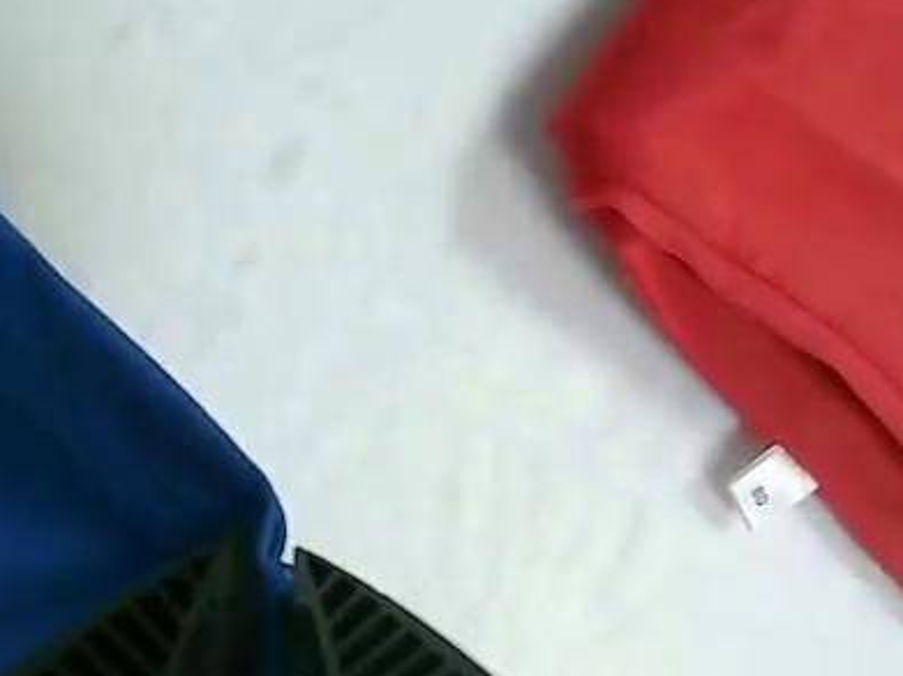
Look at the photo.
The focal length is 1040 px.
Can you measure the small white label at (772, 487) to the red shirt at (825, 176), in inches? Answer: 2.6 inches
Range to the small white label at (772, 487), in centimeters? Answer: 22.4 centimeters
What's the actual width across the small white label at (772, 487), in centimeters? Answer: 1.5 centimeters
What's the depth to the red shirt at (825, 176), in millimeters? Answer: 199 millimeters
